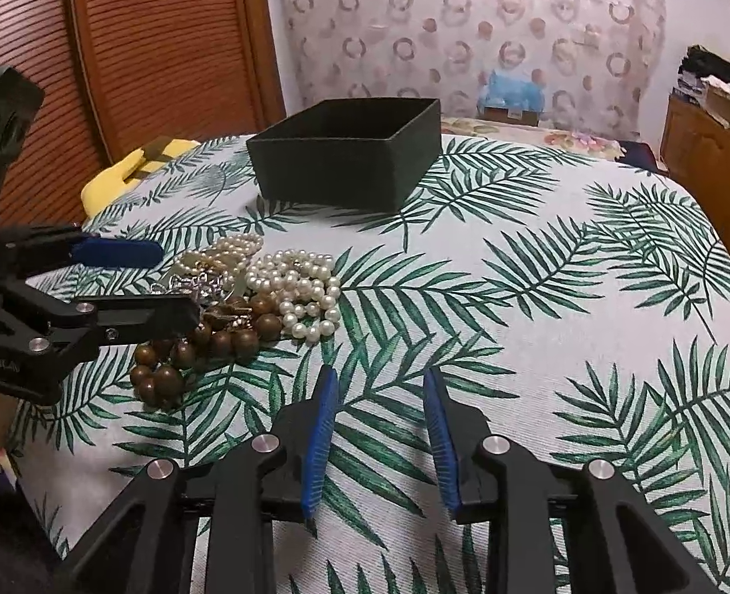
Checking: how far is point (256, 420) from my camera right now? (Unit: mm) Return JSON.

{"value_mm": 144}

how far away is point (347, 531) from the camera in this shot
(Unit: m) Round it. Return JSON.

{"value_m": 0.11}

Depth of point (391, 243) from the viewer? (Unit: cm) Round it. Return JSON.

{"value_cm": 22}

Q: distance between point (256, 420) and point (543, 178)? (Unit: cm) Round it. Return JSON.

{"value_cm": 29}

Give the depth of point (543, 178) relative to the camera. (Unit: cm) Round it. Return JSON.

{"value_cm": 27}

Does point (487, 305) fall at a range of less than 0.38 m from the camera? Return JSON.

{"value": true}

